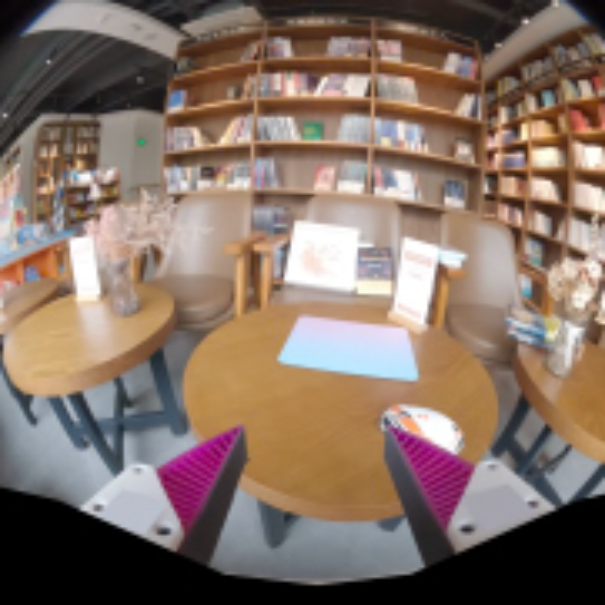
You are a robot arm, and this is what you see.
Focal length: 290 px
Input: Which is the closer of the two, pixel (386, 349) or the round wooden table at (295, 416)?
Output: round wooden table at (295, 416)
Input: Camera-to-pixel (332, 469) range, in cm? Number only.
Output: 31.6
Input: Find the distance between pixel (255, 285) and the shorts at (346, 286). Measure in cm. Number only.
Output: no shorts in view
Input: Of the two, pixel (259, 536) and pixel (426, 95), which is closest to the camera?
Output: pixel (259, 536)
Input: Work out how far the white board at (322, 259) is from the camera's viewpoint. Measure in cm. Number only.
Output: 123.2
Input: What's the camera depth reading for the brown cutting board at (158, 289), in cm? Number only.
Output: not in the image
